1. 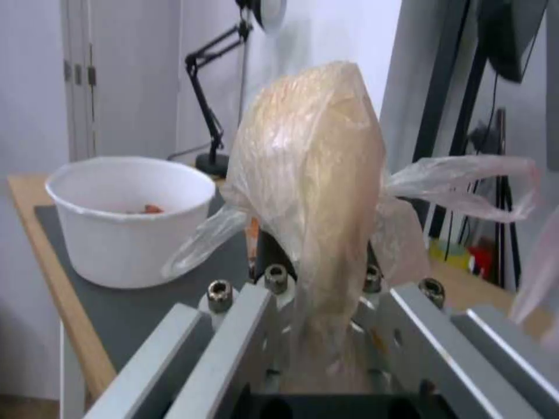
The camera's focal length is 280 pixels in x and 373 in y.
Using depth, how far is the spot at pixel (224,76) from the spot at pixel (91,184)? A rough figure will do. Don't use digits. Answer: Seventy-one centimetres
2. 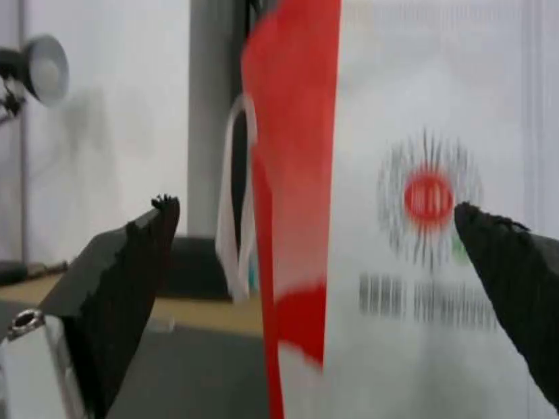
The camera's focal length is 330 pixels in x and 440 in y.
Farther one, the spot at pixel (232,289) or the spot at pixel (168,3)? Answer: The spot at pixel (168,3)
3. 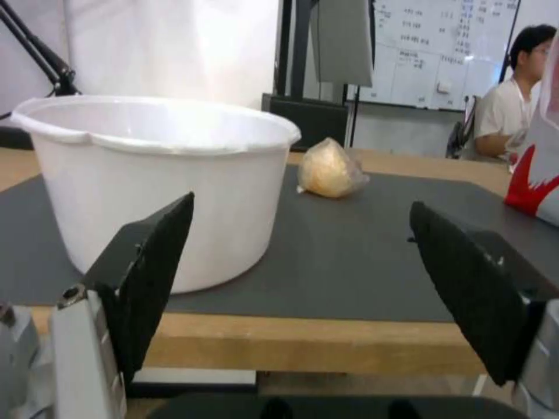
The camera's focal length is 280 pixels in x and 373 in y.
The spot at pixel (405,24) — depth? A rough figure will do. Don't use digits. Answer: Two hundred eighty centimetres
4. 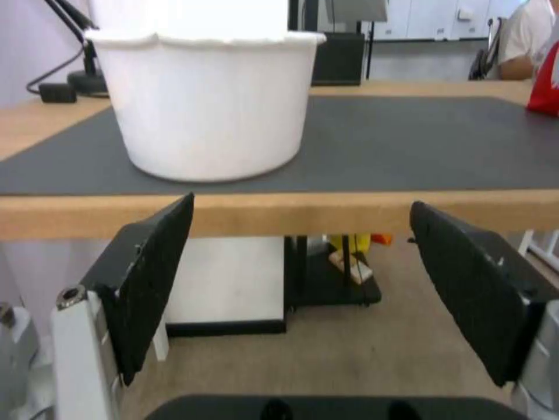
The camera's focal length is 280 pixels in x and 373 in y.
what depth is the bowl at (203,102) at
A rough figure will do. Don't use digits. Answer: Twenty-three centimetres
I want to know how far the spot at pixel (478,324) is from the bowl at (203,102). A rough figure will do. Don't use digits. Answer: Twenty-one centimetres
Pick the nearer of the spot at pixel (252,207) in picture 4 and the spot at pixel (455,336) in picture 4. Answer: The spot at pixel (252,207) in picture 4
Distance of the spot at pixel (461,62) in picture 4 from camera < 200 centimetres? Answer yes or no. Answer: No
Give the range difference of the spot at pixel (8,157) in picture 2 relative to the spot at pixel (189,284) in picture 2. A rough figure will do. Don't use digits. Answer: Twenty-six centimetres
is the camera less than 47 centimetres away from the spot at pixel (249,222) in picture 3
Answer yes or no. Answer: Yes
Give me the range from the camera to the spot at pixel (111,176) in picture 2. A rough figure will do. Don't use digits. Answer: Ninety-five centimetres
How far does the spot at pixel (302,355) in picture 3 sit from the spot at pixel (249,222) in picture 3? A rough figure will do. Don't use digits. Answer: Nine centimetres
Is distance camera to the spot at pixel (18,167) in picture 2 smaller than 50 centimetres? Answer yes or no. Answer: No
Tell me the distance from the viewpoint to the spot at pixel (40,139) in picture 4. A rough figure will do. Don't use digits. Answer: Thirty-five centimetres
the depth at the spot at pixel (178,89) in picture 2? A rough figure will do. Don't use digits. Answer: Eighty-nine centimetres
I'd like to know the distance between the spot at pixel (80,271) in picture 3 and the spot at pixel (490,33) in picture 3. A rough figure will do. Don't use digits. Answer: Three hundred eighty-one centimetres
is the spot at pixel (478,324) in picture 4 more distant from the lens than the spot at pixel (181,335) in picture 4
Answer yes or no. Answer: No
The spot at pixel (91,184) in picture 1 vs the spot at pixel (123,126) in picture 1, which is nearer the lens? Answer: The spot at pixel (91,184) in picture 1
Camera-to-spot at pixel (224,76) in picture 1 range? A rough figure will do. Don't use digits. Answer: One hundred eight centimetres
